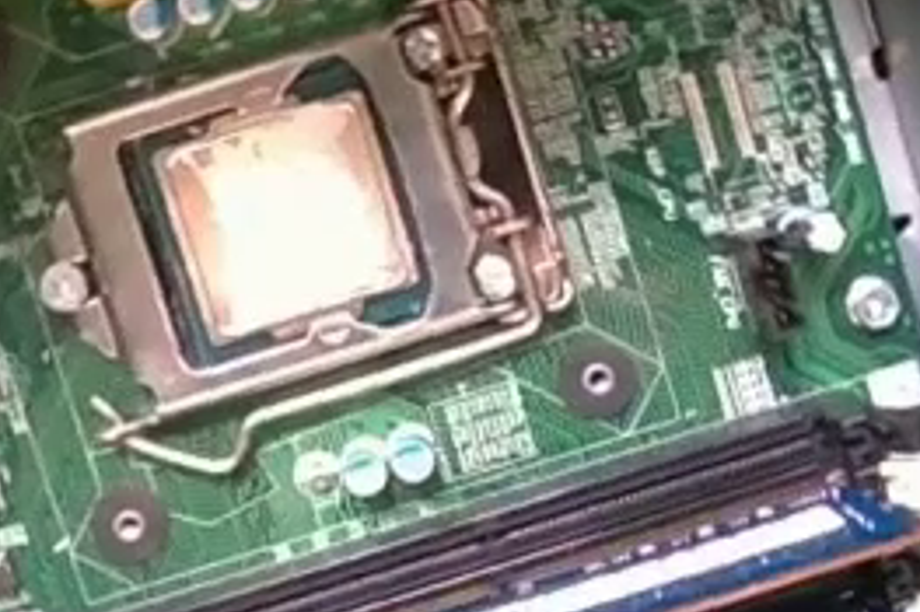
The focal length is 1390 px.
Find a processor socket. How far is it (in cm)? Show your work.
Location: (313, 229)
Edge pixels: (78, 324), (532, 160)
Apparent size = √((532 - 78)² + (324 - 160)²) = 483 px
Real size ≈ 7.3 cm
Depth = focal length · real size / apparent size = 1390 · 7.3 / 483 = 21.0 cm
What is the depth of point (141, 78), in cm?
20.7
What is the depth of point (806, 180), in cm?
21.1
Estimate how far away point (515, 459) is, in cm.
21.3
